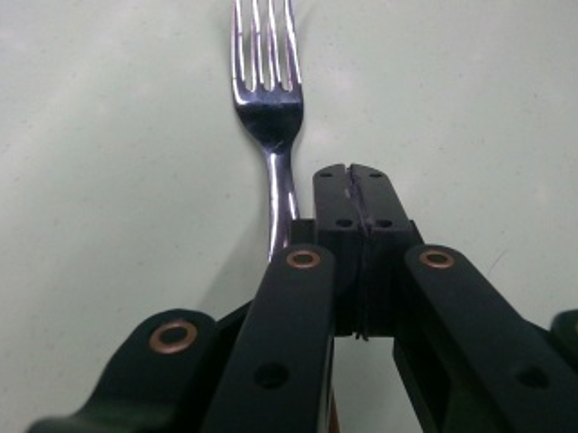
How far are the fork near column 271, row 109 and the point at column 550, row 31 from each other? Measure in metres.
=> 0.137
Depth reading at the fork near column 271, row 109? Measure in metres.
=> 0.136
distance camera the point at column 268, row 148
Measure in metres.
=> 0.131
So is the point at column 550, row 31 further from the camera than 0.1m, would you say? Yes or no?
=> yes
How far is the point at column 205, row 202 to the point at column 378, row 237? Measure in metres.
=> 0.063
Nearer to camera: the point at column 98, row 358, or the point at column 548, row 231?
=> point at column 98, row 358
